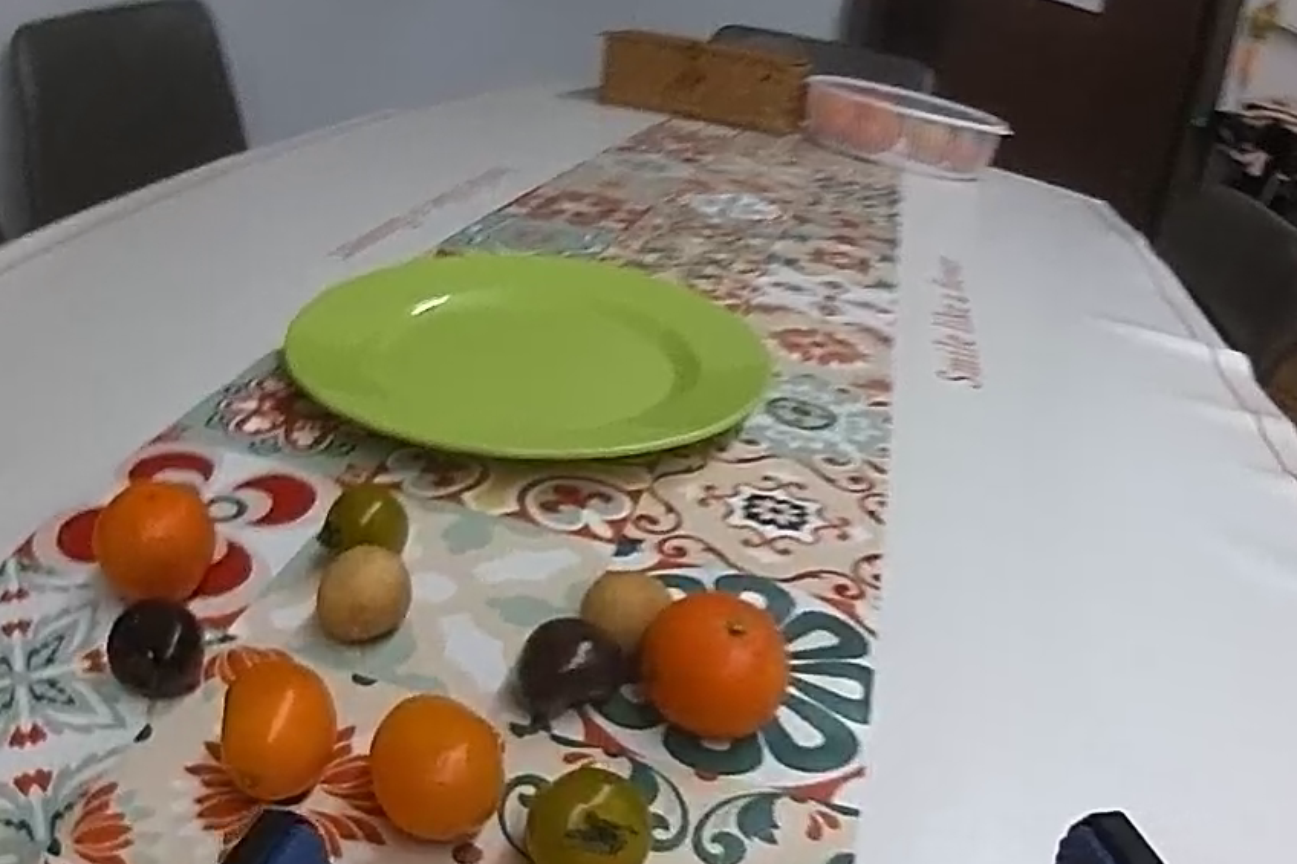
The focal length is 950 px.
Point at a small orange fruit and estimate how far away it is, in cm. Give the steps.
Pixel: (708, 662)
Endpoints: (645, 630), (782, 698)
Span in the image = sqrt((782 - 645)^2 + (698 - 630)^2) = 153 px
Real span: about 4.0 cm
Depth = focal length * real span / span in the image = 950 * 4.0 / 153 = 24.8 cm
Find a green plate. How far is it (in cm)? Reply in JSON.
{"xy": [479, 350], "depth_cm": 42.4}
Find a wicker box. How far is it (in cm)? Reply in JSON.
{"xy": [649, 68], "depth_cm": 108.2}
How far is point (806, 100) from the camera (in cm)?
110.0
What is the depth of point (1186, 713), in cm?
29.6
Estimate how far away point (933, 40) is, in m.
2.180
